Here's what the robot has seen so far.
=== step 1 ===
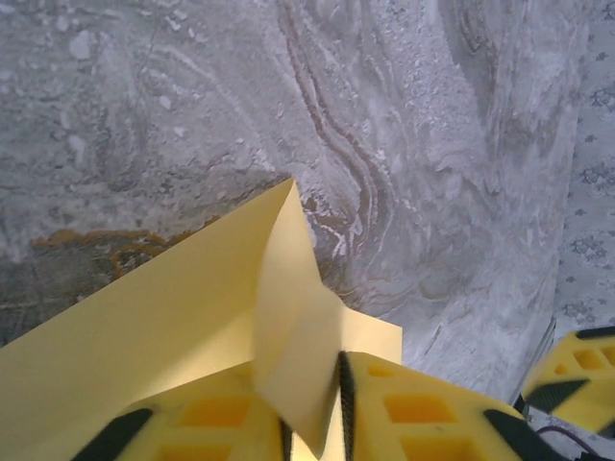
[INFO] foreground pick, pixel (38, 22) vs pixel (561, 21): pixel (38, 22)
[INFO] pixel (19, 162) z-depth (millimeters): 66
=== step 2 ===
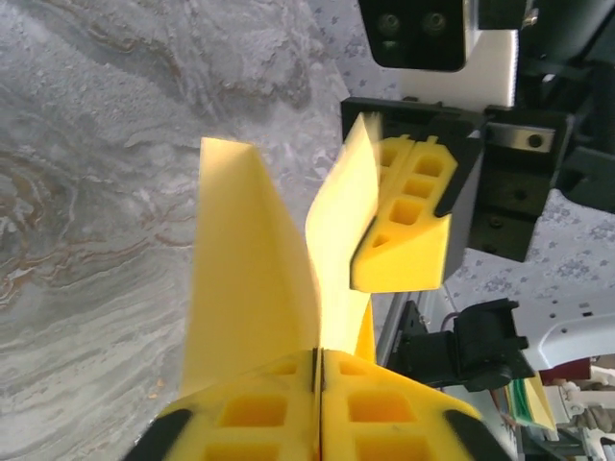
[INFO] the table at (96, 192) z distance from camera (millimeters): 213
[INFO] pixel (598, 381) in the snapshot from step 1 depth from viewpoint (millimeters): 168
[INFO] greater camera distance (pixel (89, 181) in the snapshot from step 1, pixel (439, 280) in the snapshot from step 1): pixel (439, 280) in the snapshot from step 1
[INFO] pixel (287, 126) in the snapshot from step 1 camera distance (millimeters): 113
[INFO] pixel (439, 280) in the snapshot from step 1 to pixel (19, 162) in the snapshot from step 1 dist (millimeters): 206
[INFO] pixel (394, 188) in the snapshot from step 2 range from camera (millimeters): 144
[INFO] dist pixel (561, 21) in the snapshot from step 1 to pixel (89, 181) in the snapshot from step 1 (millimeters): 458
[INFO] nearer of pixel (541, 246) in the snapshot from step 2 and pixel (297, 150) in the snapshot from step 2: pixel (297, 150) in the snapshot from step 2
